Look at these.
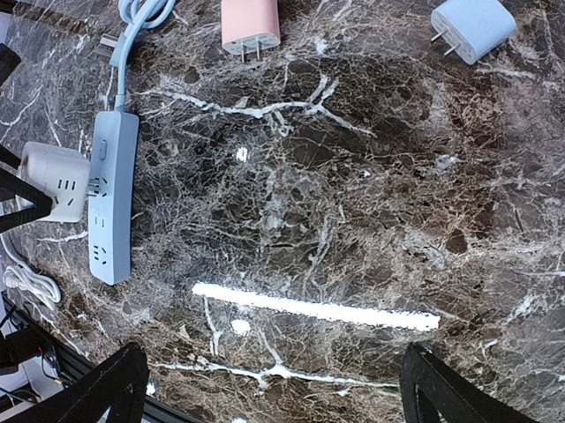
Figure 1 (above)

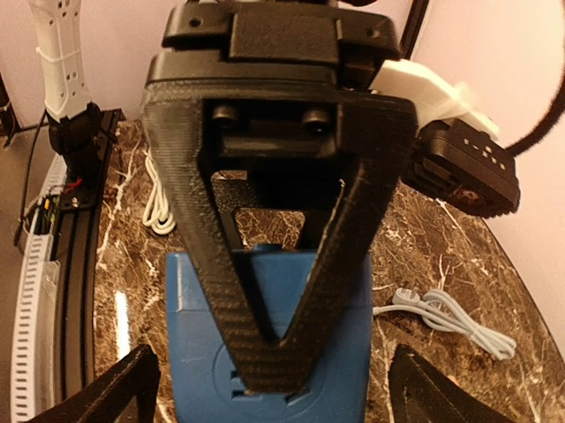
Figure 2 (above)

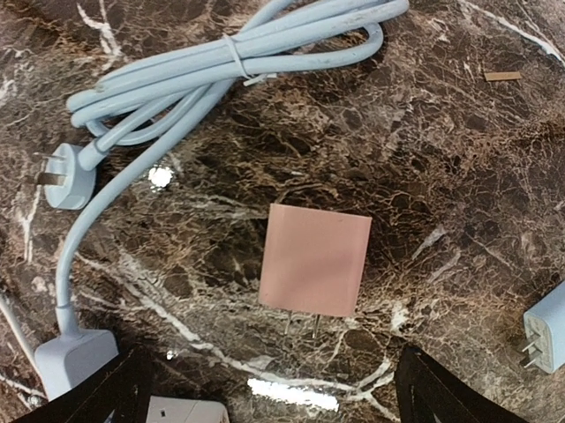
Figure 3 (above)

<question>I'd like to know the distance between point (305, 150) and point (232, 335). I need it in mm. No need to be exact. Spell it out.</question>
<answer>One hundred millimetres.</answer>
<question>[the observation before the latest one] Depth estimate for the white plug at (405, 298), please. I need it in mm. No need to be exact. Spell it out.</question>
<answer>Three hundred seventy millimetres.</answer>
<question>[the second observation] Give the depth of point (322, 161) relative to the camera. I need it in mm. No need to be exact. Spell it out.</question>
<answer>Seventy-three millimetres.</answer>
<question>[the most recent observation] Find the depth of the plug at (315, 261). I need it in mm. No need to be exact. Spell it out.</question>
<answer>One hundred sixteen millimetres.</answer>
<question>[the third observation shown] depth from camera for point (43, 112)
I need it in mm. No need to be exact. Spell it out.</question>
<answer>One hundred fifty-nine millimetres.</answer>
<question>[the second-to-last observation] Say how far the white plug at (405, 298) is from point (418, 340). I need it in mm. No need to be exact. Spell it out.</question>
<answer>Sixty-four millimetres.</answer>
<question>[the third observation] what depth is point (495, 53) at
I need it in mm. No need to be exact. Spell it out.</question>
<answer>One hundred thirty-one millimetres.</answer>
